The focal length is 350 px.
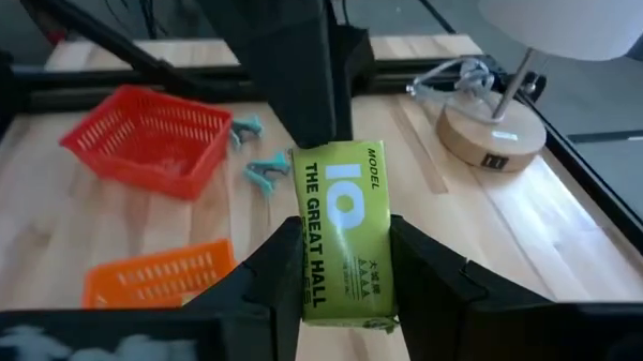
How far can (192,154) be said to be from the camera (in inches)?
17.06

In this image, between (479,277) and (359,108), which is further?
(359,108)

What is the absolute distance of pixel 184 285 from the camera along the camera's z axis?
31.7 centimetres

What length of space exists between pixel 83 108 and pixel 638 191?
7.576 feet

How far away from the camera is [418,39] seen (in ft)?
2.25

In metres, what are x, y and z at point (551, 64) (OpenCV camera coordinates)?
(1.657, -0.834, 2.491)

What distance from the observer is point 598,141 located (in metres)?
1.99

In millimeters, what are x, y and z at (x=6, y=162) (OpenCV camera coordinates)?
(-374, -22, 405)

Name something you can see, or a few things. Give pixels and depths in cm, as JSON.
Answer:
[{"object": "green stapler box", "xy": [341, 227], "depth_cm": 9.9}]

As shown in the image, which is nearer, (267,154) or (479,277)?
(479,277)

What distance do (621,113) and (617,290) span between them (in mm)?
2469

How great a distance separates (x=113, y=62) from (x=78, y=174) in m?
0.24

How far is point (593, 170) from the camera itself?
0.46 metres

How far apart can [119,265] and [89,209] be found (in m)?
0.14

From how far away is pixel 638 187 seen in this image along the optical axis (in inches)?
69.33

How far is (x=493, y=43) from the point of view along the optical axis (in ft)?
7.76

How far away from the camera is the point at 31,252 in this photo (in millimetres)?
335

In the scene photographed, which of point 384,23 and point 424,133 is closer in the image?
point 424,133
